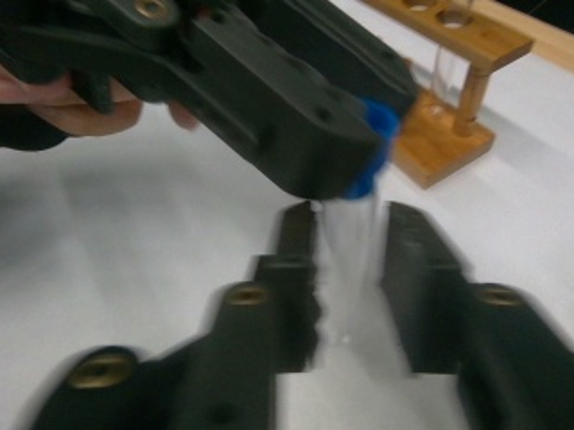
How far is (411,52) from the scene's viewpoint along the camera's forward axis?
365mm

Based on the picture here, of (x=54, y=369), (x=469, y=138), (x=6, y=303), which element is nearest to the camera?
(x=54, y=369)

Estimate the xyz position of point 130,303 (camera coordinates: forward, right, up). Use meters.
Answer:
(0.230, -0.090, -0.051)

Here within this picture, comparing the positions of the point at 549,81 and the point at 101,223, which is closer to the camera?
the point at 101,223

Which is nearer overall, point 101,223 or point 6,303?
point 6,303

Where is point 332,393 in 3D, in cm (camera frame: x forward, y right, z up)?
(18.9, 2.3, -8.7)

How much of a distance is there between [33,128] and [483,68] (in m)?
0.229

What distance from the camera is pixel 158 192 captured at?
0.924ft

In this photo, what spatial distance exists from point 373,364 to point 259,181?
0.145m

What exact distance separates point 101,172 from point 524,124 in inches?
12.86

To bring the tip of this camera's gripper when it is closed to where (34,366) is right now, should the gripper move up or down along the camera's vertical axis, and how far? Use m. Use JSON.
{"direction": "down", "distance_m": 0.073}

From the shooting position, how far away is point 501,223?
23.9 cm

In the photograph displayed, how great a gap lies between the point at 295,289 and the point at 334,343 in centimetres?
14.1

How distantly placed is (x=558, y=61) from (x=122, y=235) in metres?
0.428

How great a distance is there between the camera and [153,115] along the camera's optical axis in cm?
33.9

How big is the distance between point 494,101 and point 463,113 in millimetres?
81

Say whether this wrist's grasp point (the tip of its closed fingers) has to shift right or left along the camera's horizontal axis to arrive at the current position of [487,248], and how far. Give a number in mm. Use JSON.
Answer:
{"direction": "right", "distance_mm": 106}

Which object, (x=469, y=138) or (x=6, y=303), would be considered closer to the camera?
(x=6, y=303)

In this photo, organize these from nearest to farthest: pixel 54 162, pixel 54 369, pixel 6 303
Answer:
pixel 54 369, pixel 6 303, pixel 54 162

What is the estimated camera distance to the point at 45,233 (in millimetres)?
268

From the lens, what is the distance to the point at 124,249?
25.4cm

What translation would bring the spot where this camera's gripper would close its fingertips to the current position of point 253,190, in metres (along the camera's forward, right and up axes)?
(0.164, -0.039, 0.023)

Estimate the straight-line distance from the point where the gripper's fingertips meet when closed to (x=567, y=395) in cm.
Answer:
7.1

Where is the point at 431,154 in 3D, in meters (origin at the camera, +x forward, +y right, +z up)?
(0.260, 0.099, 0.041)

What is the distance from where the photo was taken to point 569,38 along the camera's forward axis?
0.395 metres

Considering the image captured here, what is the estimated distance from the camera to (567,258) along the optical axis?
219mm

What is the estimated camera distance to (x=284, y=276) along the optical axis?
0.244ft
